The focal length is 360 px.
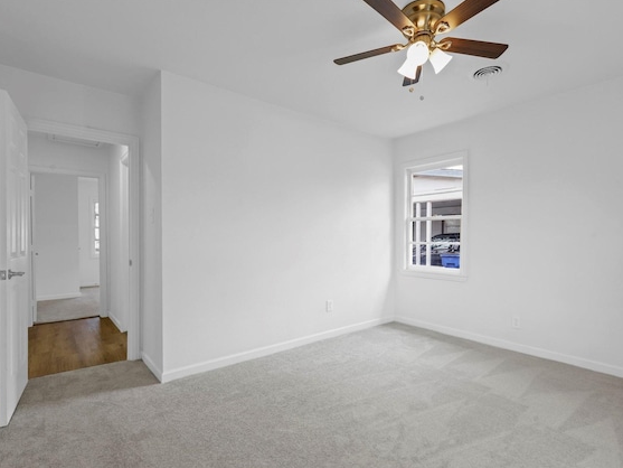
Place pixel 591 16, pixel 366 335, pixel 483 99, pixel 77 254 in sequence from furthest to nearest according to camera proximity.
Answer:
pixel 77 254, pixel 366 335, pixel 483 99, pixel 591 16

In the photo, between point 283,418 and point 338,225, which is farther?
point 338,225

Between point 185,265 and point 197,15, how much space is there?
74.7 inches

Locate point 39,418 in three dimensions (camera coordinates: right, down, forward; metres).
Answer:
(-1.80, 1.22, 2.50)

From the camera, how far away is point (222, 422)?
7.95 ft

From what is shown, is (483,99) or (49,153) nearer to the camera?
(483,99)

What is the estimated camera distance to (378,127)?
444 cm

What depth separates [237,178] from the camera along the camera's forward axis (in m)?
3.49

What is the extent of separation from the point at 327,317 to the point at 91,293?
5.75m

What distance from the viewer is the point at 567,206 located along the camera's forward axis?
334 centimetres

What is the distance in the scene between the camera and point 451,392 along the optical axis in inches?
110

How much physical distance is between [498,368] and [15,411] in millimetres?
3769

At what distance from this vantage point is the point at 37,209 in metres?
6.83

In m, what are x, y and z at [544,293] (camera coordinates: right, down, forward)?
(2.30, 0.59, 3.51)

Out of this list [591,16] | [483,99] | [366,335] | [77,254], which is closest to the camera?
[591,16]

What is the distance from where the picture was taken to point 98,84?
331 centimetres

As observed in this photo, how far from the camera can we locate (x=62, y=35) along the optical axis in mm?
2541

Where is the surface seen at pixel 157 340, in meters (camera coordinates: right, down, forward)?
(-1.32, 0.92, 3.19)

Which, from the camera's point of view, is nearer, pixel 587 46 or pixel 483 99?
pixel 587 46

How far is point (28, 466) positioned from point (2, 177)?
170 centimetres

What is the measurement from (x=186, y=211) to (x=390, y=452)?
2387mm

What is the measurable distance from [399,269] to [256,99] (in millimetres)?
2845

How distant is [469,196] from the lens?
414cm
